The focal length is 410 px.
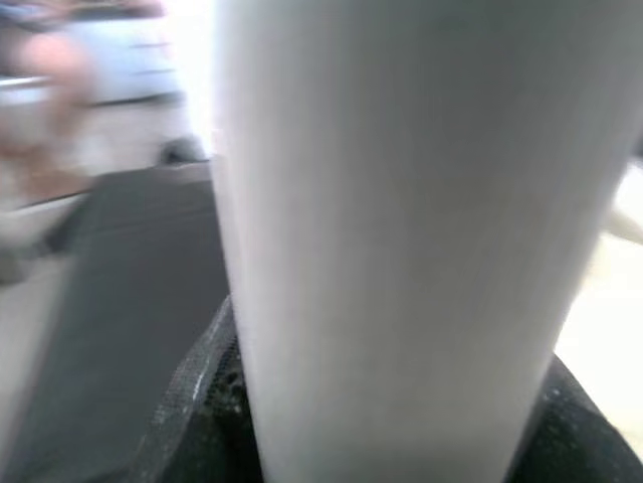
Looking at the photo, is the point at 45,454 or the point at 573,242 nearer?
the point at 573,242

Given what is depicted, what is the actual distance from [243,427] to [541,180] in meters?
0.052

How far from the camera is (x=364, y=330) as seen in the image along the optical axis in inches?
2.07

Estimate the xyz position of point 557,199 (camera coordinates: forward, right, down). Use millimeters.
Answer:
(47, 26, -4)

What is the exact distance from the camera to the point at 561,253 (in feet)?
0.167

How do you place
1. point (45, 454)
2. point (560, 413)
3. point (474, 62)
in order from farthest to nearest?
point (45, 454), point (560, 413), point (474, 62)

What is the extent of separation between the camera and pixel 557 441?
2.41 inches

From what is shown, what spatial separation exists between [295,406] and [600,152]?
4.8 cm

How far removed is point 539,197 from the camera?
46 mm

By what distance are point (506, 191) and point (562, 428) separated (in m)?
0.040

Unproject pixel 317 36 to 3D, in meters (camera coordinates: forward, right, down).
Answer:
(0.038, -0.001, -0.019)

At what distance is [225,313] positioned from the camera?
0.076 meters

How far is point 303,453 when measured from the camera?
0.186 ft

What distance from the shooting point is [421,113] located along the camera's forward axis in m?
0.040

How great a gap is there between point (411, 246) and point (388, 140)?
13 millimetres

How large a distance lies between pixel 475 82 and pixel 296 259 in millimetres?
27

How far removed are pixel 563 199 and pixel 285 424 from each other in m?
0.045

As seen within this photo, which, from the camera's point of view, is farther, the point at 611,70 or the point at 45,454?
the point at 45,454

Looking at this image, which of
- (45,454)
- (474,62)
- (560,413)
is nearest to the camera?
(474,62)

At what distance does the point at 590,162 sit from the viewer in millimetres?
46

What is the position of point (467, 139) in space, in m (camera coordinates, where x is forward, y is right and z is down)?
(0.042, 0.015, -0.010)

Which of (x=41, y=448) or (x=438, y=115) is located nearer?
(x=438, y=115)

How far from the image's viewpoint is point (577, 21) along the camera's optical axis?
0.124ft
